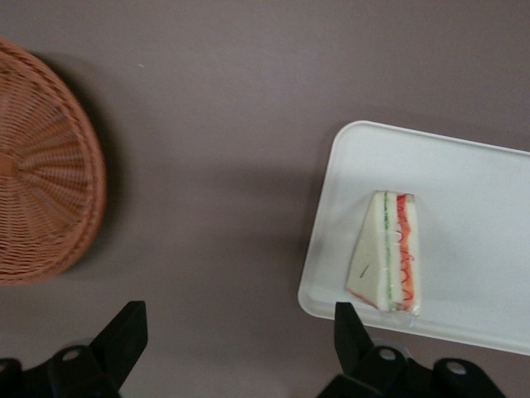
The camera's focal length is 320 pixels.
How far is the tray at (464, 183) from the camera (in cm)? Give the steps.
True size: about 27.0 cm
Edges: (412, 333), (447, 136)
Size in pixels = sqrt((447 - 412)^2 + (333 - 136)^2) = 200 px
Distance = focal length * true size / size in pixels = 320 * 27.0 / 200 = 43.2 cm
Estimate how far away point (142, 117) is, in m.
0.39
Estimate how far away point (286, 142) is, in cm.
39.4
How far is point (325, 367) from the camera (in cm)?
47.5
